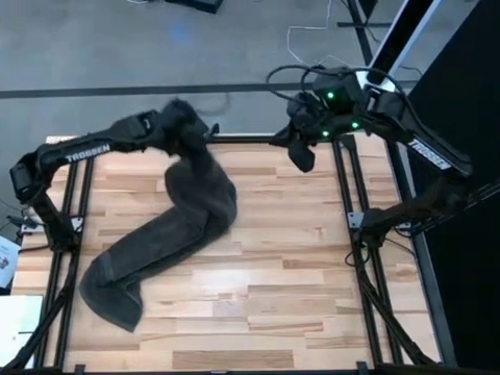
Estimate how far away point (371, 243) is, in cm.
92.7
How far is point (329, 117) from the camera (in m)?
0.649
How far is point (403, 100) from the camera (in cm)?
58.5
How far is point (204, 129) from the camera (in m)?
0.797
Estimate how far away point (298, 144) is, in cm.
65.3
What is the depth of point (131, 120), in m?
0.725
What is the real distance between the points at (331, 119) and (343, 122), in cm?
2.3
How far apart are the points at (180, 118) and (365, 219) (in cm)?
58.4
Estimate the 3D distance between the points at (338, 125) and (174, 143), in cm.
36.5
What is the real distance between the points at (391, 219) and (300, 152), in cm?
37.2
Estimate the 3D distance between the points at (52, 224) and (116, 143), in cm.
32.5
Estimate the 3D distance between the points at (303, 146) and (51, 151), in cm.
50.2
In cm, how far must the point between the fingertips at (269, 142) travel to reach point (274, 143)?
1.7
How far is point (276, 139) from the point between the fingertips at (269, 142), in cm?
2.8
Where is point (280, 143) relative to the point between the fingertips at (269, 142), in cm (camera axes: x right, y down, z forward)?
2.1, 0.6, -2.5
